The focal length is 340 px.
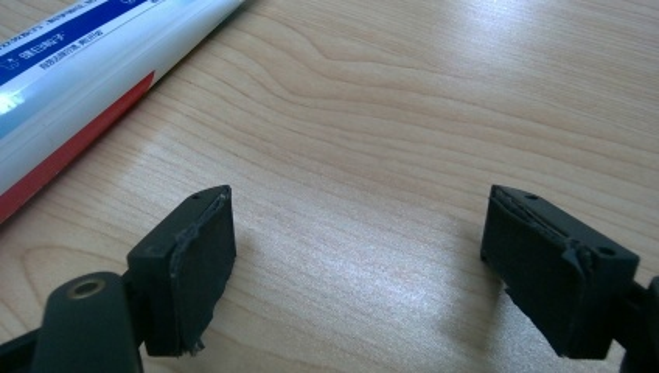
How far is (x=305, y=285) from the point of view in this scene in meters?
0.101

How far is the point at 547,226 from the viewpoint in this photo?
68 mm

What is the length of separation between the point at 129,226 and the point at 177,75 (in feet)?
0.224

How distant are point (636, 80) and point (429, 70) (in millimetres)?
85

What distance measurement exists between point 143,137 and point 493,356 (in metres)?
0.137

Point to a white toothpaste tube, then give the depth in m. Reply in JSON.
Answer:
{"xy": [86, 70], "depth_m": 0.112}

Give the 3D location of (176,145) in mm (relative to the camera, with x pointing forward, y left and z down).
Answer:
(126, 57, -15)

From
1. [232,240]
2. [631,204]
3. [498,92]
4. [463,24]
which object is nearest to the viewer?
[232,240]

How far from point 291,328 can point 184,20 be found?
0.406 feet

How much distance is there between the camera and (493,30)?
0.155m

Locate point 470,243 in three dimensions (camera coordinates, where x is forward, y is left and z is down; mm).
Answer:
(107, -45, 18)

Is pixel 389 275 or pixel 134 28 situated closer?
pixel 389 275

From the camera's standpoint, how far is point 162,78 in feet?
0.465

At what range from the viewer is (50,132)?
10.5 centimetres

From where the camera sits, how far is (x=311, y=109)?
133 mm

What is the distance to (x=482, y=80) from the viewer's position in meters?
0.140

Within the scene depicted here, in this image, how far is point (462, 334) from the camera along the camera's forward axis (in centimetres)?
9.4

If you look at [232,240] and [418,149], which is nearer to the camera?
[232,240]
